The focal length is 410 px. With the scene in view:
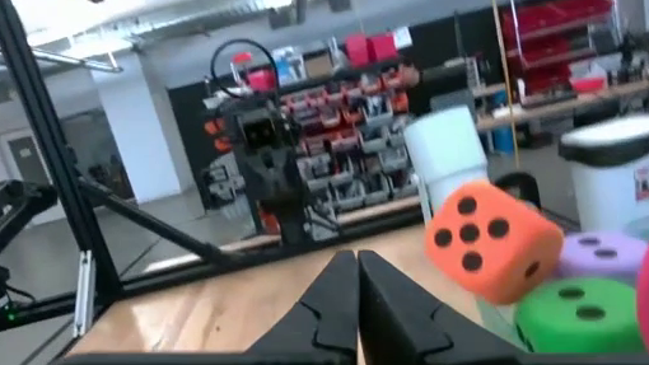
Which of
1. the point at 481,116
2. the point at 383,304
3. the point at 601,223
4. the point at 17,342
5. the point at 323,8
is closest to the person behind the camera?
the point at 383,304

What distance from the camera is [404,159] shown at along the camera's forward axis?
7.099 feet

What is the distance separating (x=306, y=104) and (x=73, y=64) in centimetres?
379.5

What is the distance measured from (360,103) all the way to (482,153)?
1564 millimetres

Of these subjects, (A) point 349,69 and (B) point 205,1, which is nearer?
(A) point 349,69

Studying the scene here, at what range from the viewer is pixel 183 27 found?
4.53 meters

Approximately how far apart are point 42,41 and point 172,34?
4.270 feet

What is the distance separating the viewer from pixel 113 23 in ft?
14.38

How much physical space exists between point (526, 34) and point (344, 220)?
11.837 ft

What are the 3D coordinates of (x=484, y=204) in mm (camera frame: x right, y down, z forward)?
(122, 17, 318)

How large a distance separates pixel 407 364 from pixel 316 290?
0.074 ft

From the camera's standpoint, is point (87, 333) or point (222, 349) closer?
point (222, 349)

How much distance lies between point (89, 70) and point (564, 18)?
4857 millimetres

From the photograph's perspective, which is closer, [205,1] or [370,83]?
[370,83]

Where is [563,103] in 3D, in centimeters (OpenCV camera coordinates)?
(117.5, -38.8, 206.4)

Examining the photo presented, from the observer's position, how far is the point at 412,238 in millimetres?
689

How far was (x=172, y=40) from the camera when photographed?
455.5 cm

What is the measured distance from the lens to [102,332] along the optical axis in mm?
618

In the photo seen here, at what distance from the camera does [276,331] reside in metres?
0.06

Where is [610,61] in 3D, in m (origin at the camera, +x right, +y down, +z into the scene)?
(1.544, -0.653, 2.272)

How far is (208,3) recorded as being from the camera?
4.43 m

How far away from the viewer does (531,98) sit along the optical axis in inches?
88.94

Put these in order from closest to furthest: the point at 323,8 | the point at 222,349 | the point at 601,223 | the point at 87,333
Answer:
the point at 222,349 < the point at 87,333 < the point at 601,223 < the point at 323,8
